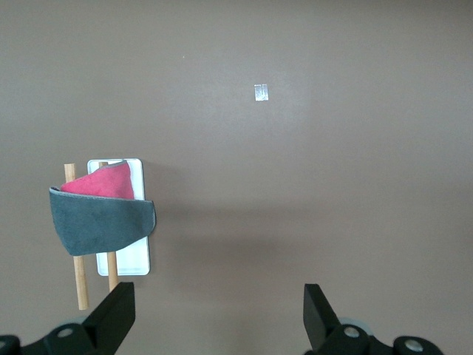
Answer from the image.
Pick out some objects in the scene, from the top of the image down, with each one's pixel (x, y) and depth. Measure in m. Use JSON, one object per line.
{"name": "silver square sticker", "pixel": [260, 90], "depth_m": 0.544}
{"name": "wooden stick", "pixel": [70, 174], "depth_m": 0.436}
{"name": "pink cloth", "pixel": [112, 180], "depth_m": 0.472}
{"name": "blue gray cloth", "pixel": [83, 224], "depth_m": 0.444}
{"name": "wooden stick", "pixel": [111, 257], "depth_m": 0.483}
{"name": "white plastic tray", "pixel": [133, 259], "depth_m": 0.582}

